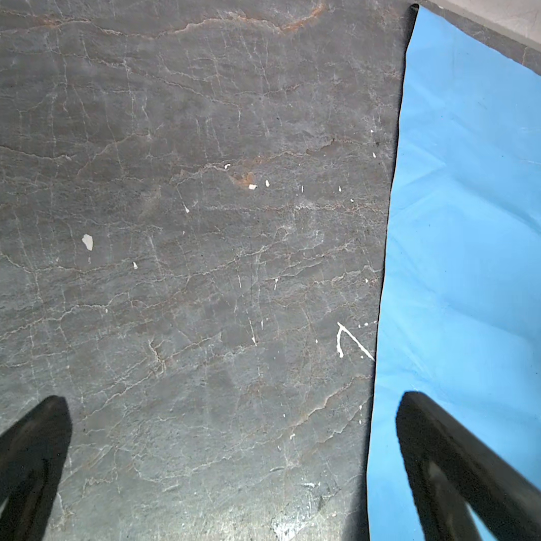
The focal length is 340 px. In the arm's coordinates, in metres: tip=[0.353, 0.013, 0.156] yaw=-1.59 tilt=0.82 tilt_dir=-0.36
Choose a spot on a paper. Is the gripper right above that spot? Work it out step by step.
Paper: at (480, 327)
Where the gripper would land: (161, 369)
Gap right in the picture ≈ 0.304 m
Gap up in the picture ≈ 0.027 m
Picture right, in the arm's axes = (cos(yaw), sin(yaw)) = (cos(-1.59), sin(-1.59)) = (-0.019, -1.000)
Picture up, in the arm's axes = (-sin(yaw), cos(yaw)) = (1.000, -0.019)
Move = gap right × picture right + gap up × picture up = 0.304 × (-0.019, -1.000) + 0.027 × (1.000, -0.019) = (0.021, -0.305) m
Goal = tip + move = (0.353, 0.013) + (0.021, -0.305) = (0.374, -0.292) m
Length of the move = √(0.021² + (-0.305)²) = 0.306 m
Lined up (within 0.02 m)? 0.306 ≥ 0.02, so no
